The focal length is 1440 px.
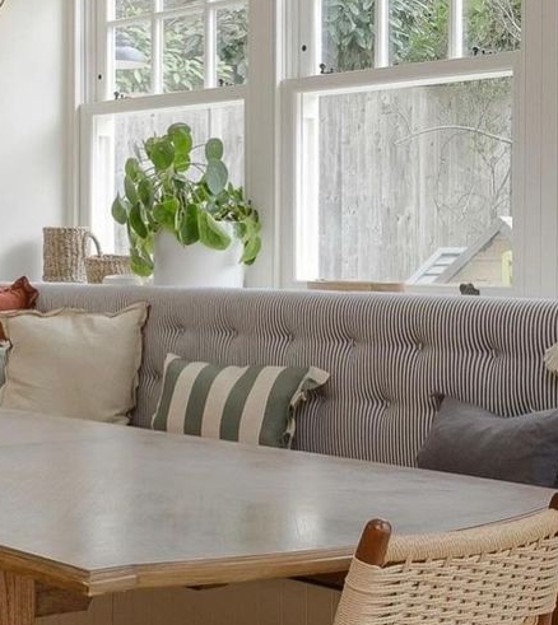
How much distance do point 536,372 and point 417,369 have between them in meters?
0.37

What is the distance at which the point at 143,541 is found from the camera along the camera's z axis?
70.1 inches

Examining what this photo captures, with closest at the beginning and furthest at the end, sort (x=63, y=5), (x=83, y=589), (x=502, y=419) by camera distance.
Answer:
(x=83, y=589) → (x=502, y=419) → (x=63, y=5)

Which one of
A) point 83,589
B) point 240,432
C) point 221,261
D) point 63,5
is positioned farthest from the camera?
point 63,5

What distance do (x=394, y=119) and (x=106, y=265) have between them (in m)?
1.23

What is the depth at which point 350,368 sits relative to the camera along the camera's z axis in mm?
3708

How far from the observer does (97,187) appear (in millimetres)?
5551

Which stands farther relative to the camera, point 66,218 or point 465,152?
point 66,218

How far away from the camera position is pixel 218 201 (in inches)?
188

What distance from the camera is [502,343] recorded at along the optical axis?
3.36 metres

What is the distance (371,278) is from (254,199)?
0.56m

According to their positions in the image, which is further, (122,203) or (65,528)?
(122,203)

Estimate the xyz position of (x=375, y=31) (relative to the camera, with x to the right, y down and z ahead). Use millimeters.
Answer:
(292, -857, 4423)

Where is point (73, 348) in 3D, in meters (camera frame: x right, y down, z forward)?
(-0.62, 0.11, 4.29)

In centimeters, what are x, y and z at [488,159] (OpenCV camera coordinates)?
(60, -43, 414)

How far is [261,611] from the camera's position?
2889mm

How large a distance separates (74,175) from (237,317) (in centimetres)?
176

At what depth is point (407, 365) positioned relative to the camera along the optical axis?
3.58m

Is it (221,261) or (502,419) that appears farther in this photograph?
(221,261)

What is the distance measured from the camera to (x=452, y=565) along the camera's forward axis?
1660mm

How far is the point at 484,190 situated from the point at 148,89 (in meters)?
1.66

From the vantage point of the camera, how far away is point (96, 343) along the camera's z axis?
14.1 feet

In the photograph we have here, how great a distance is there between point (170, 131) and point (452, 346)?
1.71 meters
